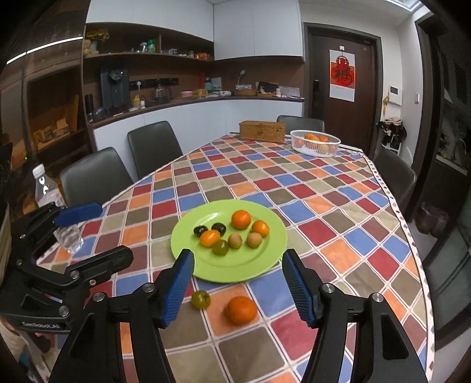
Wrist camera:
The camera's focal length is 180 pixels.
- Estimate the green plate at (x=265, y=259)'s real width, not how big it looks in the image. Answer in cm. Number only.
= 21.7
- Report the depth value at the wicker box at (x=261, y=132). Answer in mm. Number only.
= 936
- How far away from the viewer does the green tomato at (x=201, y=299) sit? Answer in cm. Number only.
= 22.2
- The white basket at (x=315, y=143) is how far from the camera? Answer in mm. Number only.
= 738
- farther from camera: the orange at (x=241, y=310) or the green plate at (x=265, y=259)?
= green plate
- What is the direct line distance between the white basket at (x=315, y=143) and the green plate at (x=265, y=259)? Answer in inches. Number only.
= 25.7
